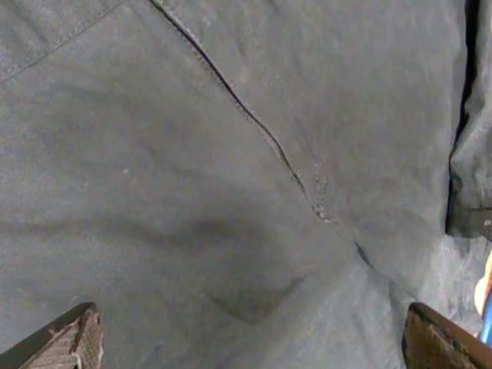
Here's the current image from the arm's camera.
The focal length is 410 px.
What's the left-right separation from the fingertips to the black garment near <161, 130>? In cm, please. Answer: Left: 4.6 cm
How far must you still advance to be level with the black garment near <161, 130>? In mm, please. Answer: 118 mm
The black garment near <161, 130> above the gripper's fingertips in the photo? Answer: Yes
